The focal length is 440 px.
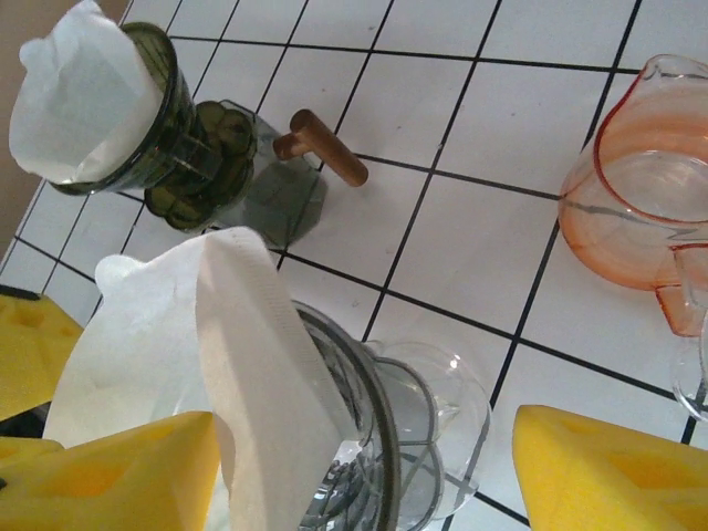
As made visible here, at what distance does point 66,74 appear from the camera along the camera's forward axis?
0.844ft

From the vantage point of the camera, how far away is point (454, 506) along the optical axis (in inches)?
10.79

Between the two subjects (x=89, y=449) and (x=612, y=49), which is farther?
(x=612, y=49)

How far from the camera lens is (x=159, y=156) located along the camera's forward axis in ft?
0.755

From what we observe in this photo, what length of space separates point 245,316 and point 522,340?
0.224m

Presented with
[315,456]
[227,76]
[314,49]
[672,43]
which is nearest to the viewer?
[315,456]

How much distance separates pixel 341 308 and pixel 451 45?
235 millimetres

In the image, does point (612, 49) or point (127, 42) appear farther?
point (612, 49)

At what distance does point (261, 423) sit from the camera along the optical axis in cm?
10.2

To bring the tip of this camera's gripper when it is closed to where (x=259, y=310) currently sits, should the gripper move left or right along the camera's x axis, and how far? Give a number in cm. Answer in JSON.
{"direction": "left", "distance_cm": 2.6}

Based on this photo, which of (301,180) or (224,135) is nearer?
(224,135)

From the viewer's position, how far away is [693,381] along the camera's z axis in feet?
0.792

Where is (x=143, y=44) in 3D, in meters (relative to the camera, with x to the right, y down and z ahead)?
(-0.113, -0.121, 0.233)

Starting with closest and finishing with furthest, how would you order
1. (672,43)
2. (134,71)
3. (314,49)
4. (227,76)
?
(134,71) < (672,43) < (314,49) < (227,76)

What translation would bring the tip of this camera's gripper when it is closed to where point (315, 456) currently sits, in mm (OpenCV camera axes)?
(-12, 14, 19)

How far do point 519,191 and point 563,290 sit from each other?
7.6 centimetres

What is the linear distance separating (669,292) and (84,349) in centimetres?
27.6

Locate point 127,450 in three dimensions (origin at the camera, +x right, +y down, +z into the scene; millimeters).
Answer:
(-38, 30, 73)

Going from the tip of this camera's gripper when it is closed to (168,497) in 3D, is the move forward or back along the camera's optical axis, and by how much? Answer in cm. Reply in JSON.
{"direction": "back", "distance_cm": 2.2}

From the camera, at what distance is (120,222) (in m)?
0.479

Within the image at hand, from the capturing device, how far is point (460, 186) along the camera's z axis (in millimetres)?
327

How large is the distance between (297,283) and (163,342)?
0.247m

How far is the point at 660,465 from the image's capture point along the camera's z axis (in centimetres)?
6.8

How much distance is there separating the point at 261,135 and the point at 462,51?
0.185 meters

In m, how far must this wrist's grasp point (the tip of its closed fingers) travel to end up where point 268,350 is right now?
0.033

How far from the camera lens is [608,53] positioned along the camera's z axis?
0.306 meters

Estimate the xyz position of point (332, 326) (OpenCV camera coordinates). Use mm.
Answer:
(-7, 18, 137)
